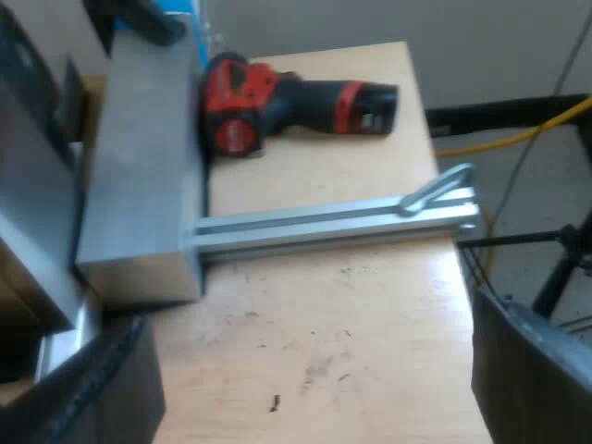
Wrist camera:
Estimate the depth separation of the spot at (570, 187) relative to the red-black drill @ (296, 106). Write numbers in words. ninety-one centimetres
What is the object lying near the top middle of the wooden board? It is a red and black cordless power tool that looks like a drill.
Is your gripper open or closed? My gripper is open, with its two fingers far apart.
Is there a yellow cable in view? Yes, there is.
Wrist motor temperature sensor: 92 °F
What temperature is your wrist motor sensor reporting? 92 °F
